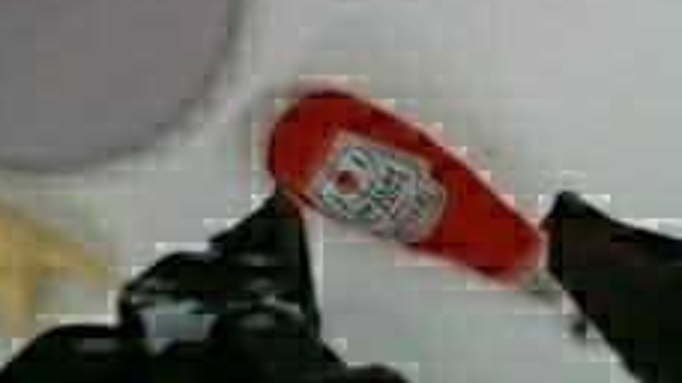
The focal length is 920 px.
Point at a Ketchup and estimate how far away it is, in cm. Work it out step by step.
Position in the image: (405, 195)
Edges: (384, 240), (433, 140)
Size in pixels = √((433 - 384)² + (240 - 140)²) = 111 px
Real size ≈ 6.6 cm
Distance = focal length × real size / size in pixels = 920 × 6.6 / 111 = 54.7 cm
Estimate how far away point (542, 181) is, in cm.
58.6
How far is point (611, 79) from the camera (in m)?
0.59
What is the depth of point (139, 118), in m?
0.58
